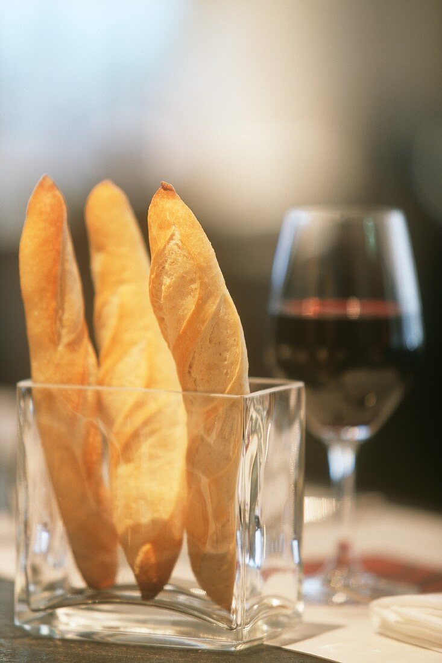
the wine glass stem at column 343, row 498 size along longest axis = 69 millimetres
length (the wine glass at column 347, row 350) = 212 millimetres
the clear glass container at column 178, row 538 width, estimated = 106 millimetres
